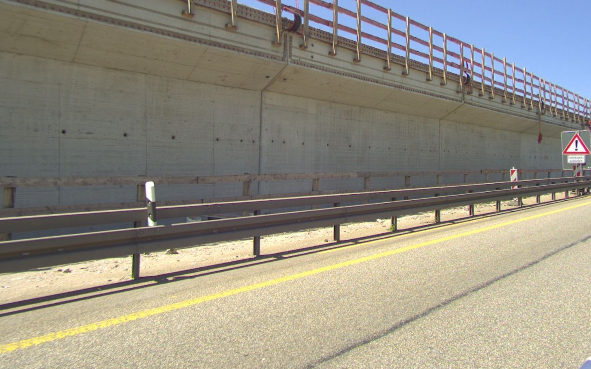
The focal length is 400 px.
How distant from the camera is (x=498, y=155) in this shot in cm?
2220

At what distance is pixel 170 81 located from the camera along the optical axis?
919 centimetres

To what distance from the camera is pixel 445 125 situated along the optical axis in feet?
59.6

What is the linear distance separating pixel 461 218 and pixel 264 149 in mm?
5624

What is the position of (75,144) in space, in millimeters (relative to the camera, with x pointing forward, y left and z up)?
(7857, 4404, 758)

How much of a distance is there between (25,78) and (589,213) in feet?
48.2

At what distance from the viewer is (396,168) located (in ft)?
51.2

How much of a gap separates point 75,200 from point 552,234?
31.9ft

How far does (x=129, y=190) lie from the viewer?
8564 mm

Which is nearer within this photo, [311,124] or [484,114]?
[311,124]

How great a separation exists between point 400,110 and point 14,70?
12589mm

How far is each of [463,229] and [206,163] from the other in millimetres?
6185

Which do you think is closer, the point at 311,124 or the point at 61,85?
the point at 61,85

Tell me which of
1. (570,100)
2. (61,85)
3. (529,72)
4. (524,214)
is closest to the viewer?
(61,85)

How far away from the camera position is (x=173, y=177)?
7.74 metres

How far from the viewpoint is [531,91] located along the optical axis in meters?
22.4

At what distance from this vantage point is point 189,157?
960 centimetres

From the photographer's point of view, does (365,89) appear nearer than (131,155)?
No

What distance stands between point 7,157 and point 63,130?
3.54 feet

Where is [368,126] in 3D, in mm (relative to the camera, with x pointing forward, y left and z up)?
(14341, -2584, 1965)

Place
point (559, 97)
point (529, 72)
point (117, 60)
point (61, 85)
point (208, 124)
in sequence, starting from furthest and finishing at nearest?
point (559, 97)
point (529, 72)
point (208, 124)
point (117, 60)
point (61, 85)

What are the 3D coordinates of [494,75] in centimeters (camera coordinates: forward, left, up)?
(1893, -924, 487)

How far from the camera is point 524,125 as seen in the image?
23.8m
